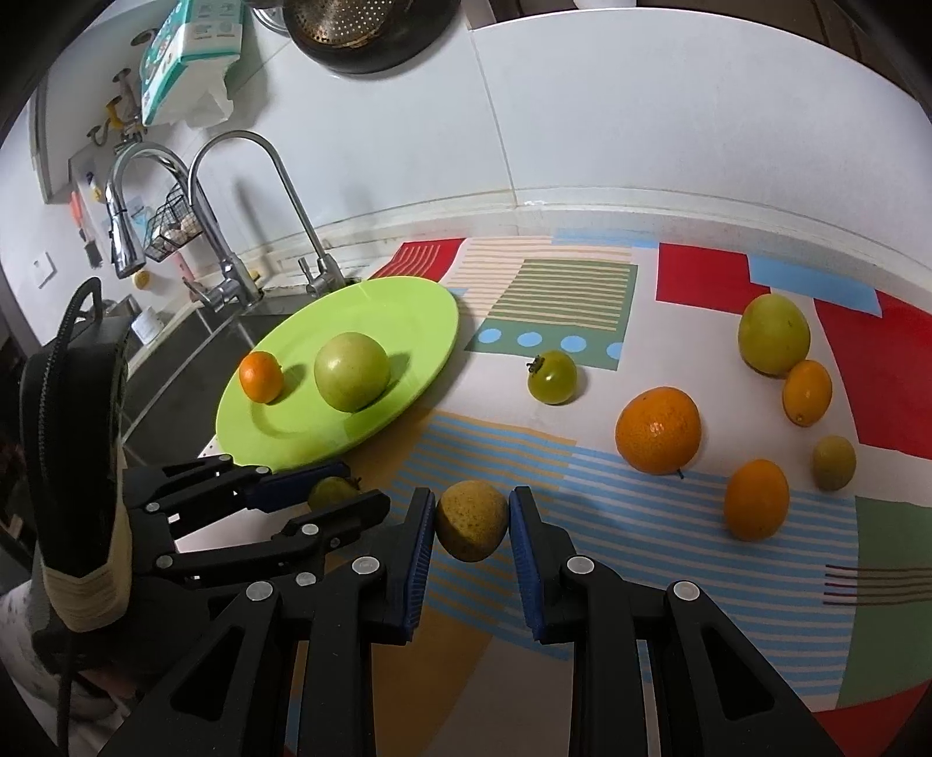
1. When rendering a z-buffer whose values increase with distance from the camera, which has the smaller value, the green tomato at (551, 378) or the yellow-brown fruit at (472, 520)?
the yellow-brown fruit
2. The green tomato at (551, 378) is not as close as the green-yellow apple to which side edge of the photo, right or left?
right
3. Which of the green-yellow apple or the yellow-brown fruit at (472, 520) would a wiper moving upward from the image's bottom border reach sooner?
the yellow-brown fruit
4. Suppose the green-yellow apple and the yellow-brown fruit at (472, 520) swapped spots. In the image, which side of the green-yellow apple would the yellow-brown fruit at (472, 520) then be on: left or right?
right
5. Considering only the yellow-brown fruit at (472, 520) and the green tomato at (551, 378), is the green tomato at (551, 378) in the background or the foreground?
the background
